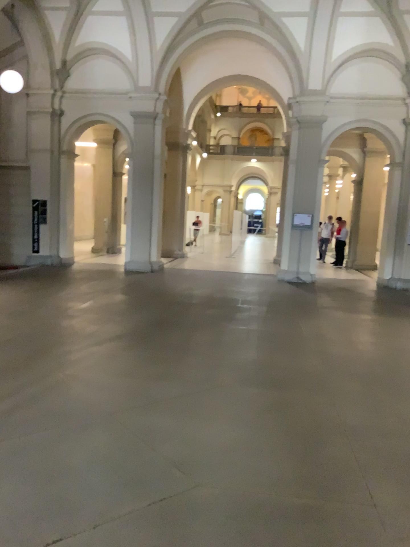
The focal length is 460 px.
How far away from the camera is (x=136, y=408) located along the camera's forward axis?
3.73 meters

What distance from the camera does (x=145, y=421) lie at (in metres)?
3.51

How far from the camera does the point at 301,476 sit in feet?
9.40

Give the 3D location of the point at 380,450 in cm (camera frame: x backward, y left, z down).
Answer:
(-324, -124, 129)

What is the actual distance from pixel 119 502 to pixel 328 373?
288cm

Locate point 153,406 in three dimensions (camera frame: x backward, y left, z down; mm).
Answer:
(-3793, 417, 1143)

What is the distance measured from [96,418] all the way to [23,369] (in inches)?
51.5

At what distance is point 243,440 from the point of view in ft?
10.8

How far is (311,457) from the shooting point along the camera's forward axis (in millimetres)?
3102

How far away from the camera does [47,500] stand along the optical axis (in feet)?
8.24

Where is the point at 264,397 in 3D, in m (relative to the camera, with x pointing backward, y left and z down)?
(-4.10, -0.54, 1.16)

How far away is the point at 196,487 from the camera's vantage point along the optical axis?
2697 millimetres

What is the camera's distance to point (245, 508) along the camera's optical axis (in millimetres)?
2531

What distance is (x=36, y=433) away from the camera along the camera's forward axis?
322 cm
